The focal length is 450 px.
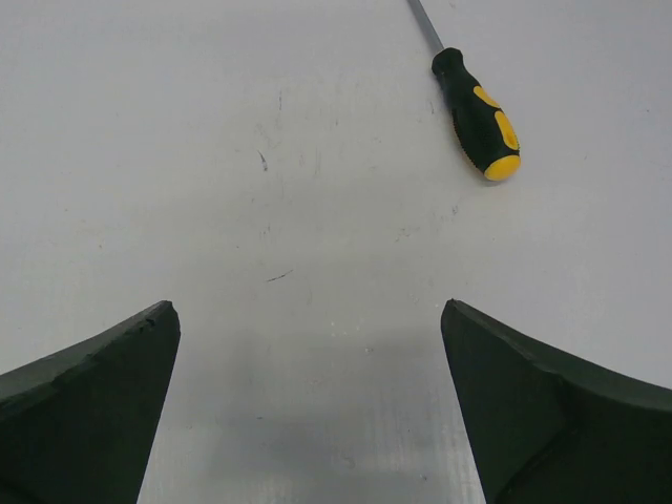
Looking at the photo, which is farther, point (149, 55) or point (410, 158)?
point (149, 55)

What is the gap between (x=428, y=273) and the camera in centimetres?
22.4

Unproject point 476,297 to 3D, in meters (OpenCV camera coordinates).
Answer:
(0.067, 0.022, 0.219)

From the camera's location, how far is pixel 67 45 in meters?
0.288

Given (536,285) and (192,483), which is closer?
(192,483)

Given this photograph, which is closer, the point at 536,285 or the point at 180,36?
the point at 536,285

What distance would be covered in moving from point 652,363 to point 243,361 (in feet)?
0.604

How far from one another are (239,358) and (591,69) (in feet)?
0.837

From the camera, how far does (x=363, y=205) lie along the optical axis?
0.783 ft

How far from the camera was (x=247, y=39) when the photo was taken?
0.285 metres

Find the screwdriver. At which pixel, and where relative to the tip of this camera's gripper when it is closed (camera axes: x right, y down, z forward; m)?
[480, 118], offset (0.080, -0.086, 0.082)

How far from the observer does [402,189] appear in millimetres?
242

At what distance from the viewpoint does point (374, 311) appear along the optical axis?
21.7 centimetres

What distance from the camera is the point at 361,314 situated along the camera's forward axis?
0.217 m

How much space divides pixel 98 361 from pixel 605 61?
305mm

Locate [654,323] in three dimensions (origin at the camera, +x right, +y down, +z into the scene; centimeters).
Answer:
(14.6, 3.3, 21.3)

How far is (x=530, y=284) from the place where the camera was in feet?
0.725

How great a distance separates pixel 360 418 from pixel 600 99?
0.720 ft
